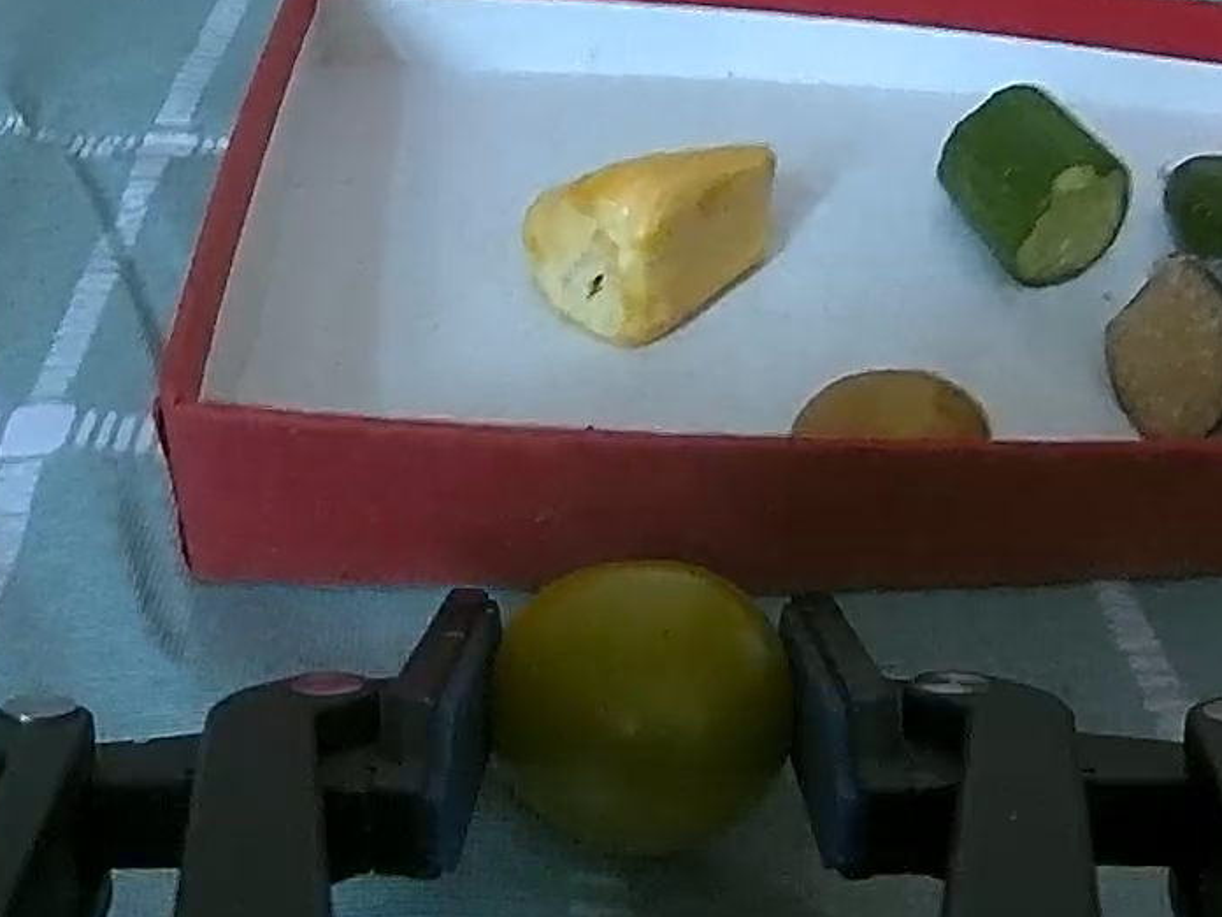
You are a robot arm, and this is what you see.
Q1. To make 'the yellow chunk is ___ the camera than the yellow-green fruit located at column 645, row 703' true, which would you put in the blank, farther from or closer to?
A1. farther from

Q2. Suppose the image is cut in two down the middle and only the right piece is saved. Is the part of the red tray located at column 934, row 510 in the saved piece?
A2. yes

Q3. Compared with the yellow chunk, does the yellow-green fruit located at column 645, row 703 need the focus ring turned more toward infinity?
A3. no

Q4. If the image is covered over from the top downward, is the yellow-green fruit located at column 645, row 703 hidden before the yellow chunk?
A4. no

